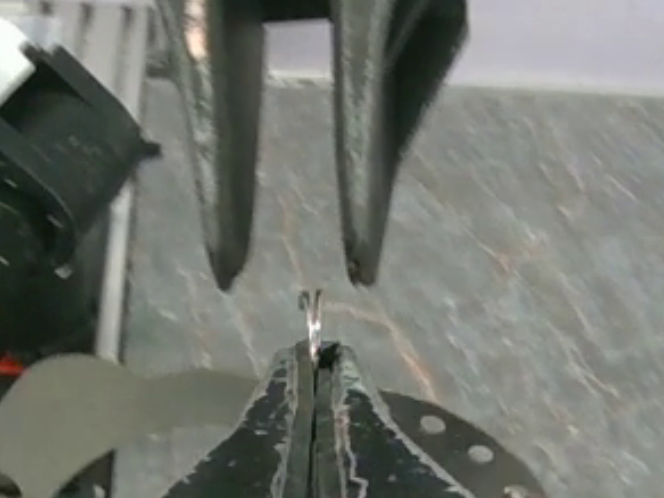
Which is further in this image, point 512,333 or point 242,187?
point 512,333

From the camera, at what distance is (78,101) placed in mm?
419

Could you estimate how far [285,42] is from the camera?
0.70 m

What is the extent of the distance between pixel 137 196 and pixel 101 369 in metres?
0.14

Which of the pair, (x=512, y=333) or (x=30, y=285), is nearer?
(x=30, y=285)

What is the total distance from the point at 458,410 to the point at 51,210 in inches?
9.07

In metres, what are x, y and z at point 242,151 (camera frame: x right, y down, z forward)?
(-0.017, -0.018, 0.182)

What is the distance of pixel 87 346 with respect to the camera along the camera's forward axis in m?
0.50

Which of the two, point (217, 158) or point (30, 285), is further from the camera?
point (30, 285)

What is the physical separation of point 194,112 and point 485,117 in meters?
0.54

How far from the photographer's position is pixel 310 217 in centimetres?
59.5

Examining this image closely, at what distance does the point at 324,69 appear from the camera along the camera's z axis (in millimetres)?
709

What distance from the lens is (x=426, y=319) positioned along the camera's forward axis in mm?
545

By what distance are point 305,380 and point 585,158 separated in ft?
1.90

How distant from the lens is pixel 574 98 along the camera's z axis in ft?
2.36

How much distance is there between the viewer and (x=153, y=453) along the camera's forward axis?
18.49 inches

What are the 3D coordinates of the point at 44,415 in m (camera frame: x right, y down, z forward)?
(-0.135, 0.078, 0.459)

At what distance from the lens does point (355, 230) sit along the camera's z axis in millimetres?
173

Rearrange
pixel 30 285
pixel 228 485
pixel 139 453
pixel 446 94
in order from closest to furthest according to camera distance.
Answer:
pixel 228 485 < pixel 30 285 < pixel 139 453 < pixel 446 94

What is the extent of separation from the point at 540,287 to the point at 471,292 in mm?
42

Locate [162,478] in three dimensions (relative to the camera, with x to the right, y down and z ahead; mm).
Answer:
(-79, 107, 456)

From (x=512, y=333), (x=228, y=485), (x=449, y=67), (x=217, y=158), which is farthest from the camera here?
(x=512, y=333)
